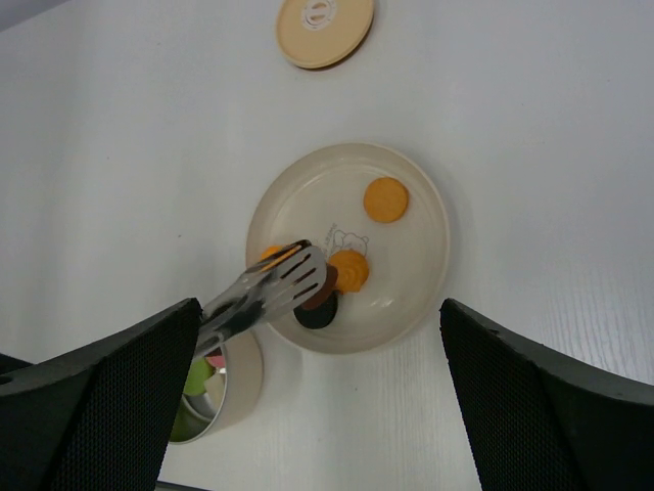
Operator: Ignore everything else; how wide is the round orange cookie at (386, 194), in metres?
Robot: 0.040 metres
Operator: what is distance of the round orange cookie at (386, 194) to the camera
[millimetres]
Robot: 366 millimetres
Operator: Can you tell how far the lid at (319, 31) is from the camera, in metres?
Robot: 0.433 metres
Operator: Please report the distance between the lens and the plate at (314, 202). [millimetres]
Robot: 404 millimetres
